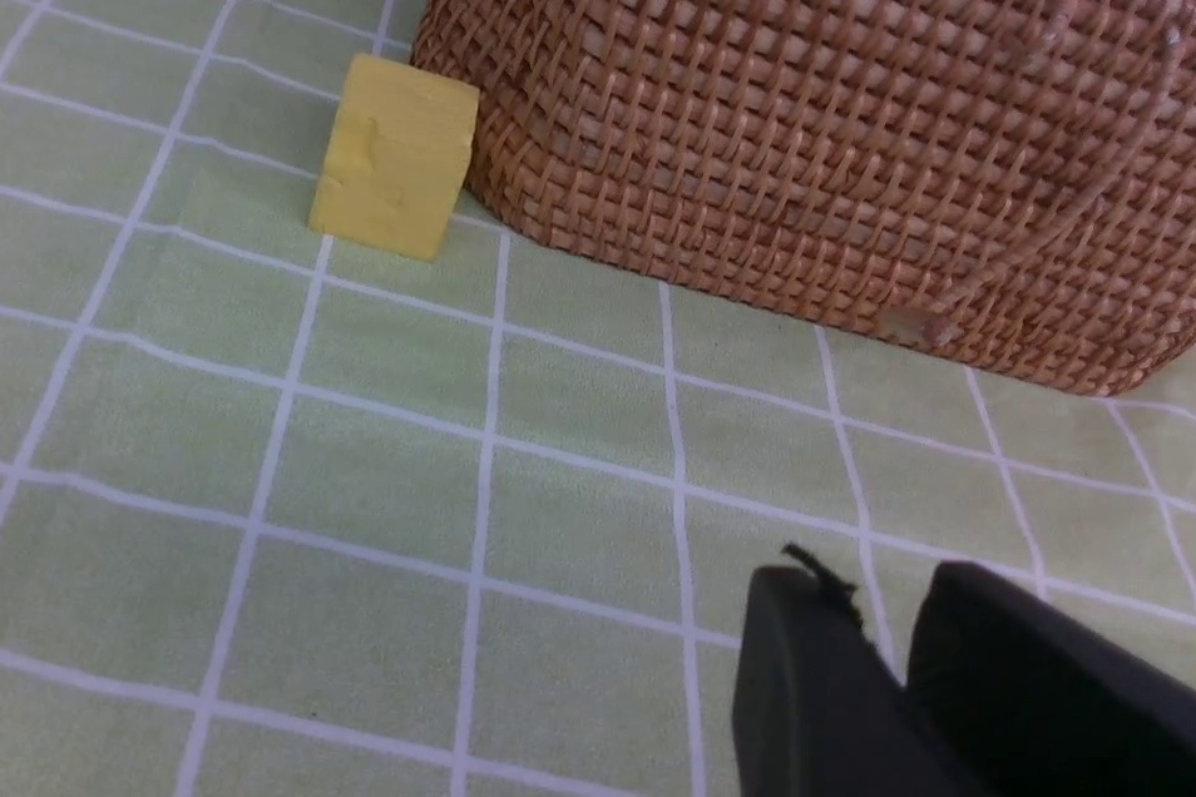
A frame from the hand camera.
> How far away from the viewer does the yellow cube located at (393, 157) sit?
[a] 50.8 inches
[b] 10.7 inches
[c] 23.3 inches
b
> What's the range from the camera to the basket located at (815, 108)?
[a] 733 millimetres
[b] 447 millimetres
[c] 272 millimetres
c
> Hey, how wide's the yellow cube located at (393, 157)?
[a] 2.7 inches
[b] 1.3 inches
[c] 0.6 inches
b
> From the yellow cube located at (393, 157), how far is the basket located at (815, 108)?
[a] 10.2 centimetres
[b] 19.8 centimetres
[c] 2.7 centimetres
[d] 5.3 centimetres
a
